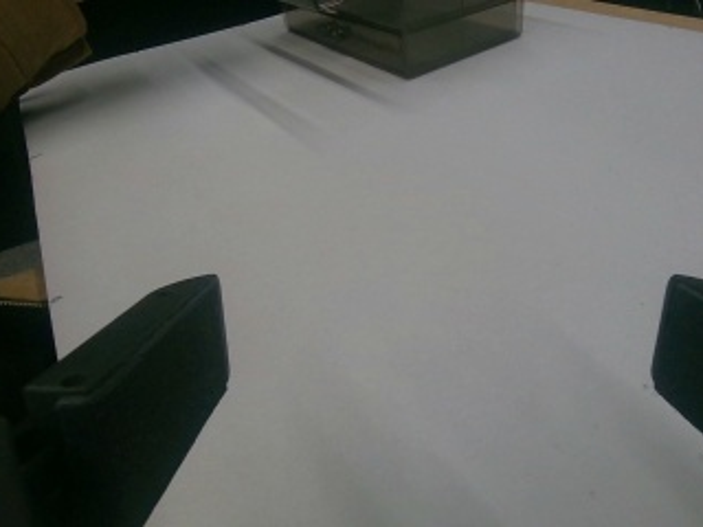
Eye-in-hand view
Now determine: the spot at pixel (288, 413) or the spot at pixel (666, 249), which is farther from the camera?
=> spot at pixel (666, 249)
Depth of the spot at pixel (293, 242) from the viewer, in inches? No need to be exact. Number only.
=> 10
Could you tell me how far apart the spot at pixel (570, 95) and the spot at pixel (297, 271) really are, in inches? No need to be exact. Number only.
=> 10
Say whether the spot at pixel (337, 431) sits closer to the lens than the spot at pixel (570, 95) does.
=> Yes
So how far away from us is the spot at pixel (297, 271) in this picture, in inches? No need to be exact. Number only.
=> 9
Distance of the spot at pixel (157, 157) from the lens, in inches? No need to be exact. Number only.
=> 14
